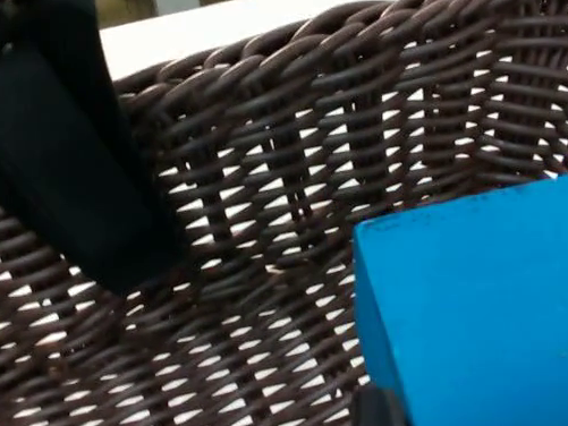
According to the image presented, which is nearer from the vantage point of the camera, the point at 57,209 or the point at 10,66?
the point at 10,66

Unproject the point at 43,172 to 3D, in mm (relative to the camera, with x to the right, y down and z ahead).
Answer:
(-53, -9, 155)

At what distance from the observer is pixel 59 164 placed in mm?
156

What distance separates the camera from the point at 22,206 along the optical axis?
16.6 cm

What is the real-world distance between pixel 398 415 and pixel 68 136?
0.09 metres

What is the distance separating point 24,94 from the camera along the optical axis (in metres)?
0.14

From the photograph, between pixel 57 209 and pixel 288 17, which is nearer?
pixel 57 209

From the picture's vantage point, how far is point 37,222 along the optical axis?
0.17 meters

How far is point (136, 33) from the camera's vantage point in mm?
558

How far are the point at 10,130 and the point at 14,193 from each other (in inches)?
0.88

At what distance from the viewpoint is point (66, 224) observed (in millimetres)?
168

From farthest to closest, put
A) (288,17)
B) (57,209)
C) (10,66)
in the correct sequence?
(288,17), (57,209), (10,66)

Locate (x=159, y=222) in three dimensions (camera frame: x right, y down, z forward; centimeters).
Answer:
(-3.3, 0.3, 18.1)

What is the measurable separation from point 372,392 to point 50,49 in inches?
3.70

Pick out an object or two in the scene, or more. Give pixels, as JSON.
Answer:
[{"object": "blue block", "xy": [523, 343]}, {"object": "basket", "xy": [214, 368]}]

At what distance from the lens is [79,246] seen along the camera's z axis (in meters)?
0.17

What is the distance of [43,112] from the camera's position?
0.15 meters

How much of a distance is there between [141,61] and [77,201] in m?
0.39
